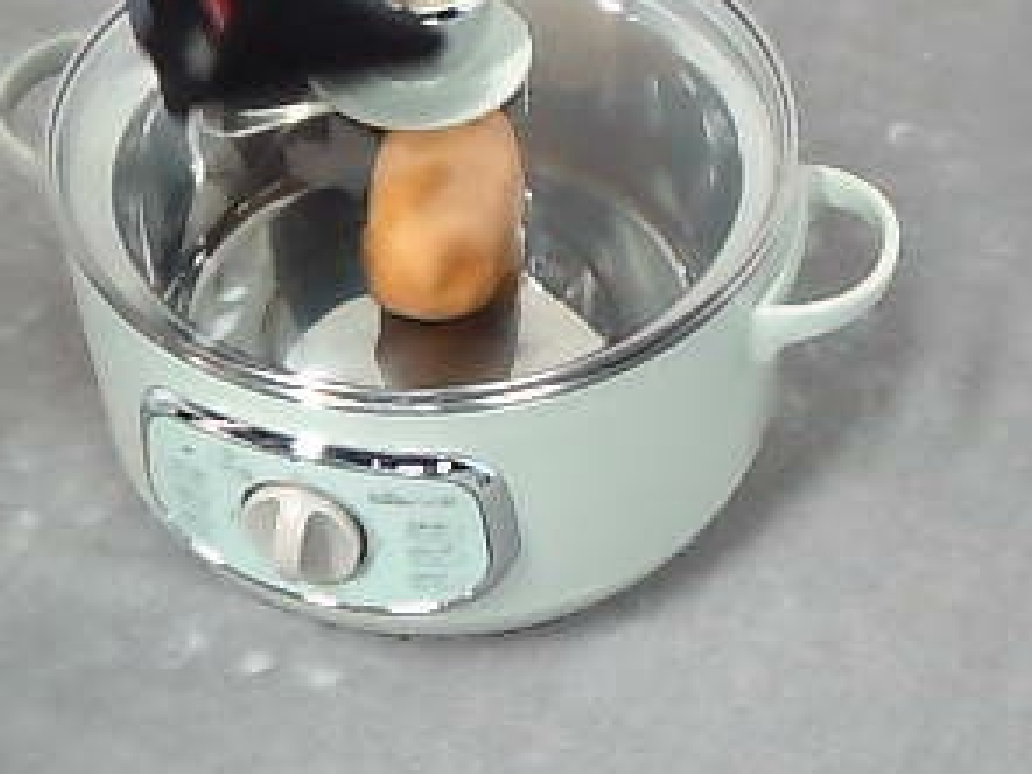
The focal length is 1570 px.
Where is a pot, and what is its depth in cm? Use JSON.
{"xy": [376, 471], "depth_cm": 45.4}
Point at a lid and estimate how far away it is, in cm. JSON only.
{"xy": [211, 218], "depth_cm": 58.6}
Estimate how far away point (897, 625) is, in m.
0.560
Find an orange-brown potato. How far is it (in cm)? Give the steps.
Location: (446, 183)
Edges: (369, 217), (519, 217)
Size in pixels = 519 − 369 = 150 px
True size ≈ 5.2 cm
Depth = focal length × true size / size in pixels = 1570 × 5.2 / 150 = 54.4 cm
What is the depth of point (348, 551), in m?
0.478
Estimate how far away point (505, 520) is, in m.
0.475
